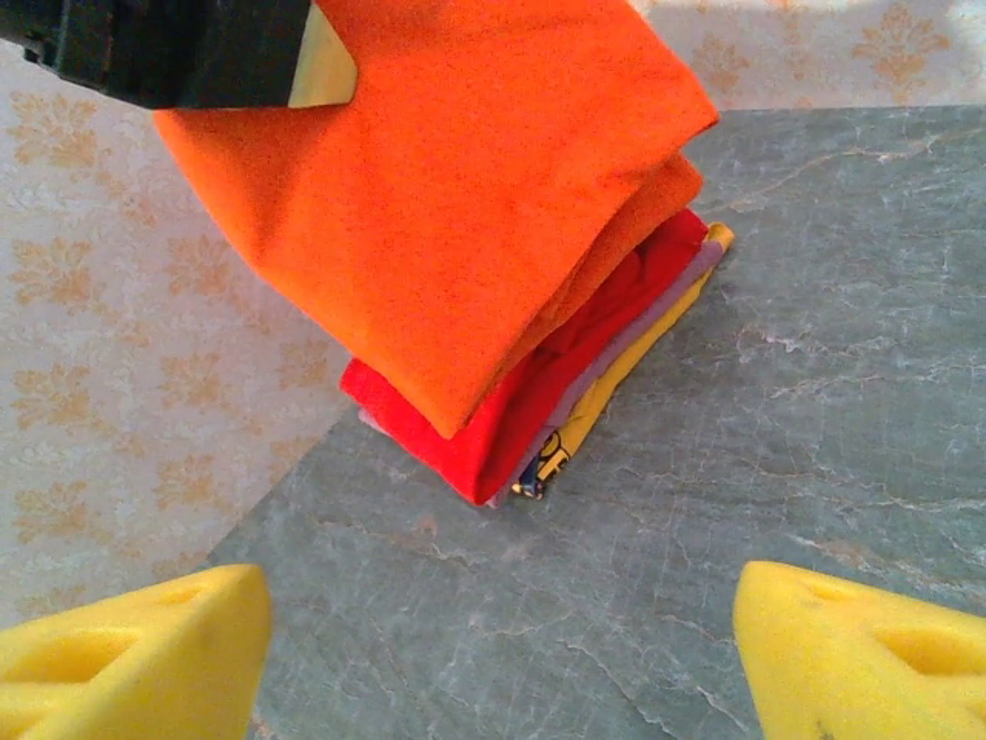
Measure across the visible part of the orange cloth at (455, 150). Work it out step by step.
True span ~ 15.4 cm
Endpoints: (340, 35), (593, 290)
Span in the image = sqrt((593 - 340)**2 + (290 - 35)**2) = 359 px
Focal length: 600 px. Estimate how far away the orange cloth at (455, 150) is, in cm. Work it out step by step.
Depth = focal length * true span / span in the image = 600 * 15.4 / 359 = 25.7 cm
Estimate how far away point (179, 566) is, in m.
0.536
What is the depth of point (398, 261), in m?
0.240
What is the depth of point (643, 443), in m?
0.346
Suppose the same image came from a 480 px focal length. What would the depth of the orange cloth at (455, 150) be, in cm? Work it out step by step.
Depth = focal length * true span / span in the image = 480 * 15.4 / 359 = 20.6 cm
